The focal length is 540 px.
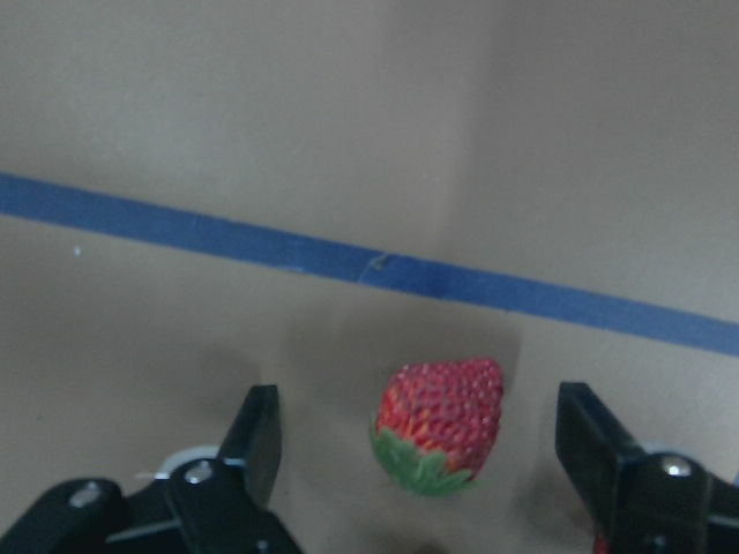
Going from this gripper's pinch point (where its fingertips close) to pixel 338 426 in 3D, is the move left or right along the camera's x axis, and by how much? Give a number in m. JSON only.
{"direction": "left", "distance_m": 0.023}

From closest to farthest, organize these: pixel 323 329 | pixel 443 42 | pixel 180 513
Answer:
pixel 180 513 → pixel 443 42 → pixel 323 329

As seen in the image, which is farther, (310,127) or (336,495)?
(336,495)

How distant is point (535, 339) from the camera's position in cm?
15.1

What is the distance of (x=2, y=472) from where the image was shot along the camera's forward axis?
14.8 cm

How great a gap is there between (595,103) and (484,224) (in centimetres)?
3.9

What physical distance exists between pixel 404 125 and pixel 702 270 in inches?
3.64

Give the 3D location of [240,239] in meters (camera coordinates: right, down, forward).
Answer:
(-0.034, -0.009, 0.133)

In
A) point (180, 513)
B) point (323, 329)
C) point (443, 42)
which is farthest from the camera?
point (323, 329)

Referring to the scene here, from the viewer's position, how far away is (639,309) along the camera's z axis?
15.1 centimetres

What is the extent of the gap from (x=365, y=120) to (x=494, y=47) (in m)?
0.034

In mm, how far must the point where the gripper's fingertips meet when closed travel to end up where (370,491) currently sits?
30

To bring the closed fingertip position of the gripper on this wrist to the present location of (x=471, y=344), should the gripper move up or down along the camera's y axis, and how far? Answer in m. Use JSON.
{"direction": "up", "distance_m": 0.019}

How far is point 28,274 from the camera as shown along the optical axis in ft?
0.430

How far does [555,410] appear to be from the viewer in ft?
0.522

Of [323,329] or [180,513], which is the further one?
[323,329]

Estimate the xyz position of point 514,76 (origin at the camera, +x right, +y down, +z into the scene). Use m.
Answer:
(0.032, -0.047, 0.127)

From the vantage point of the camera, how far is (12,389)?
140 mm

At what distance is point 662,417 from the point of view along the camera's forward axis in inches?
6.46

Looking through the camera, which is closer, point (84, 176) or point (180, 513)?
point (180, 513)

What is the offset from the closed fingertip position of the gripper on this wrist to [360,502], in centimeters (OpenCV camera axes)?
(-1.7, 3.0, 0.4)

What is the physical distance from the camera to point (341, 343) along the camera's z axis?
14.5 cm

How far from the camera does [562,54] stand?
126 mm

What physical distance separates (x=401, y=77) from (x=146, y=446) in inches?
4.68

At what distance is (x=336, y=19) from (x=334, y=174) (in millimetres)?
34

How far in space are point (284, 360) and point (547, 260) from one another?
75 millimetres

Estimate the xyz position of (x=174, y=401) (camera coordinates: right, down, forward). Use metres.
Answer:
(-0.055, 0.034, 0.146)
